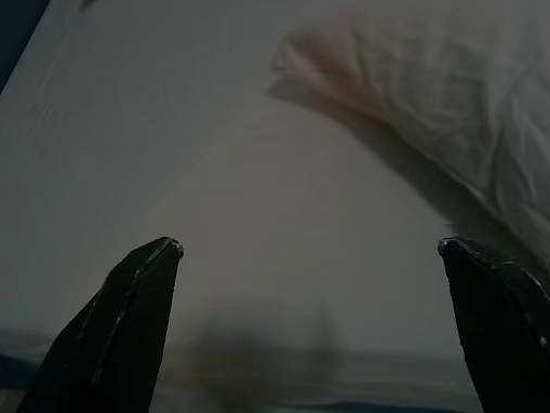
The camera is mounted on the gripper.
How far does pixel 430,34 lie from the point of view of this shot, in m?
0.271 m

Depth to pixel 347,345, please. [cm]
32.8 cm

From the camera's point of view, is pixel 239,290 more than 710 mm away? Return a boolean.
False

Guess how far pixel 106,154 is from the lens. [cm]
52.3 cm

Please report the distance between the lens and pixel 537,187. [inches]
9.1 in

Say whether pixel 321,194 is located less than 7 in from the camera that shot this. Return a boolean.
False

